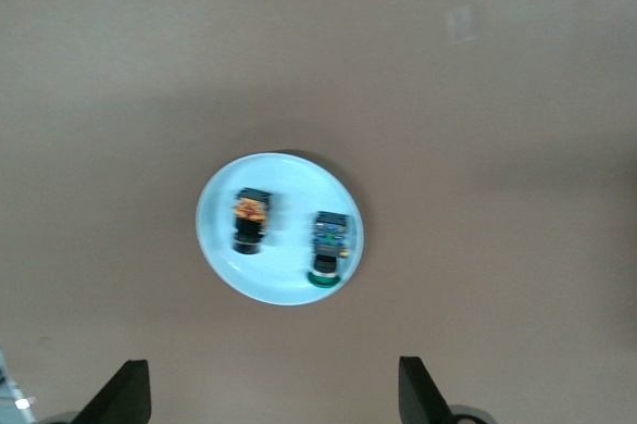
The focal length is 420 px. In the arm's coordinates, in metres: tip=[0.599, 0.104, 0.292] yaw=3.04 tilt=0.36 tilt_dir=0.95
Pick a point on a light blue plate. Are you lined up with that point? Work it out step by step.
Light blue plate: at (272, 275)
Where the gripper would land: (346, 155)
Error right in the picture: about -0.083 m
Error up in the picture: about -0.147 m
Picture right, in the arm's axes = (cos(yaw), sin(yaw)) = (cos(3.04), sin(3.04)) = (-0.995, 0.101)
Picture up, in the arm's axes = (-sin(yaw), cos(yaw)) = (-0.101, -0.995)
Move = error right * picture right + error up * picture up = -0.083 * (-0.995, 0.101) + (-0.147) * (-0.101, -0.995) = (0.097, 0.138) m
Goal = tip + move = (0.599, 0.104) + (0.097, 0.138) = (0.696, 0.242) m
Distance to move = sqrt(0.097^2 + 0.138^2) = 0.169 m
Lined up (within 0.02 m)? 0.169 >= 0.02, so no
